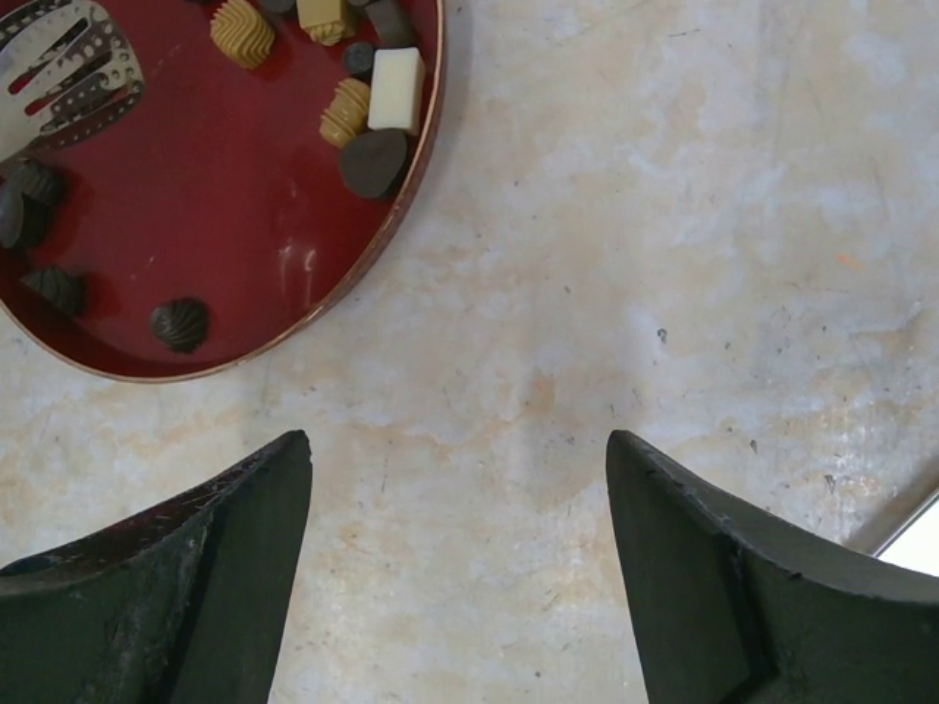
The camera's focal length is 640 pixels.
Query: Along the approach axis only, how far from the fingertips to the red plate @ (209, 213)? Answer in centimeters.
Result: 19.2
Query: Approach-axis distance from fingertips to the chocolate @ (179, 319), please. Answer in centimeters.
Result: 13.9
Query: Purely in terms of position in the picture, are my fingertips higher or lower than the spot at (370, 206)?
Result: lower
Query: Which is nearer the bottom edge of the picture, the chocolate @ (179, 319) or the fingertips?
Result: the fingertips
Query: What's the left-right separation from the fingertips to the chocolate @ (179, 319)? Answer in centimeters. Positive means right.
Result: -14.4
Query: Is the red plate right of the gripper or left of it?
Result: left
